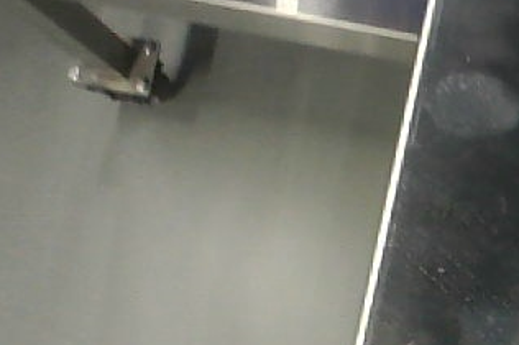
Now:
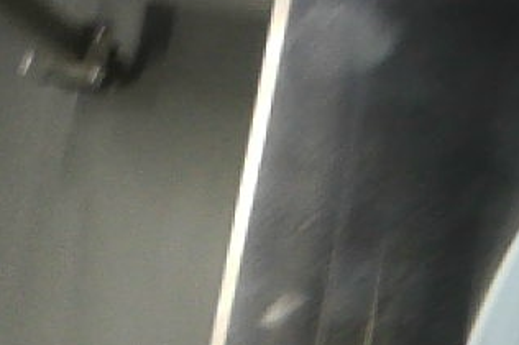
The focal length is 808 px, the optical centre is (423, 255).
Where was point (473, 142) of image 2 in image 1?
out of view
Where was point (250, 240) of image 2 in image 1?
[387, 285]
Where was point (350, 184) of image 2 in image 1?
[481, 238]
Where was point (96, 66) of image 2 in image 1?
[140, 82]
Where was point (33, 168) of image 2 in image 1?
[72, 177]
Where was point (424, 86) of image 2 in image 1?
out of view
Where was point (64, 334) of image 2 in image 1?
[94, 341]
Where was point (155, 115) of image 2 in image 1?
[194, 131]
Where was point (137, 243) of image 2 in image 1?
[170, 256]
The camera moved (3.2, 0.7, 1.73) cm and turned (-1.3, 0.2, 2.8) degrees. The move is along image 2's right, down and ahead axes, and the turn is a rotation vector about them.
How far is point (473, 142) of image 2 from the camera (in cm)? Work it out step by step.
Match in image 1: out of view, so can't triangulate
Estimated depth ≈ 19.7 cm
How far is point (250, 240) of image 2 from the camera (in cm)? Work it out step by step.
Match in image 1: (387, 285)
Lens distortion: small
With the camera's turn undone = (387, 285) rotated by (1.3, -0.2, -2.8) degrees = (385, 268)
Disparity in x = 385 − 250 = 135 px
Pixels from centre = 385 − 423 = -38 px
Depth = (focal length × move right − pixels from centre × move ahead) ÷ disparity = (808 × 3.2 − (-38) × 1.73) ÷ 135 = (2585.6 − (-65.74)) ÷ 135 = 2651.34 ÷ 135 = 19.6 cm
